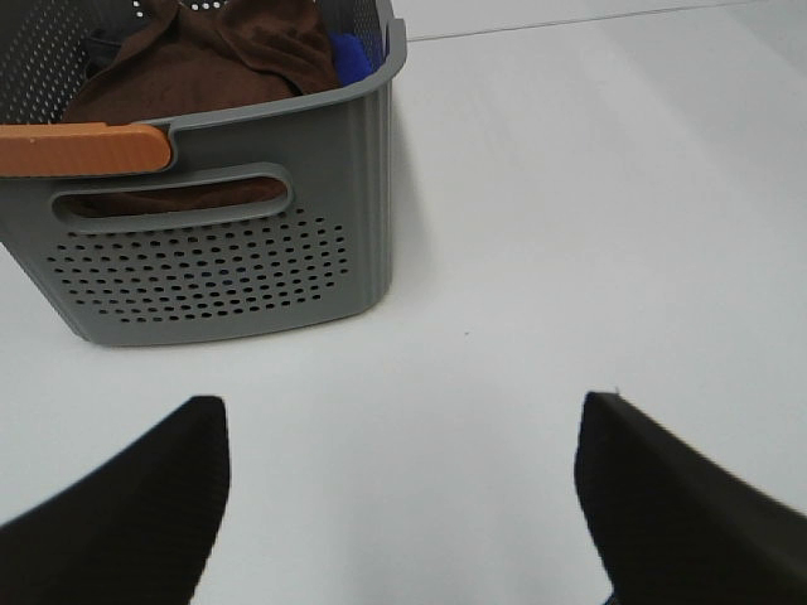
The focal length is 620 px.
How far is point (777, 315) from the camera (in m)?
0.442
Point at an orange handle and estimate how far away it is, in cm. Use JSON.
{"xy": [83, 149], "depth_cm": 28.4}
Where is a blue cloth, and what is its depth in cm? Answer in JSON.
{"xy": [352, 52], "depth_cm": 55.3}
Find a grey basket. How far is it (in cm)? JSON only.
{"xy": [213, 265], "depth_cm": 36.8}
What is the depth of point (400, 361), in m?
0.423
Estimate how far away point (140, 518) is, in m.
0.083
